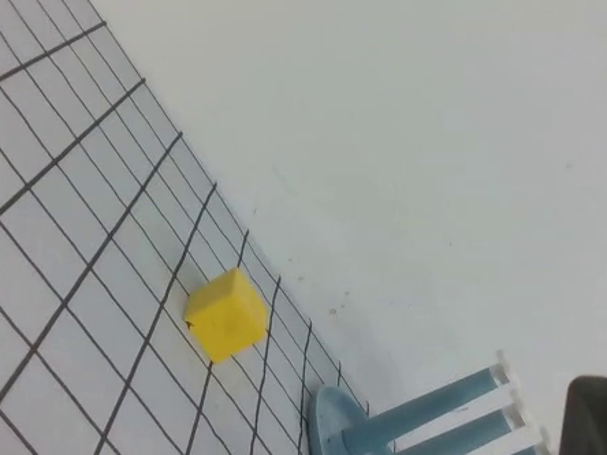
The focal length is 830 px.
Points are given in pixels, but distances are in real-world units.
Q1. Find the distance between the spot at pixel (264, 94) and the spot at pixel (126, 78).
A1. Approximately 4.2 inches.

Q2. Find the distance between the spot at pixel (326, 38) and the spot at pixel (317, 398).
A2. Approximately 10.4 inches.

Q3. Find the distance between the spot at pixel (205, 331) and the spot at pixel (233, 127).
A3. Approximately 8.6 inches.

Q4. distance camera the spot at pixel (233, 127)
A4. 25.4 inches.

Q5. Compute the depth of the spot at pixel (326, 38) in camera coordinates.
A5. Approximately 24.2 inches.

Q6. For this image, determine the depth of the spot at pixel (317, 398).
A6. It's roughly 23.6 inches from the lens.

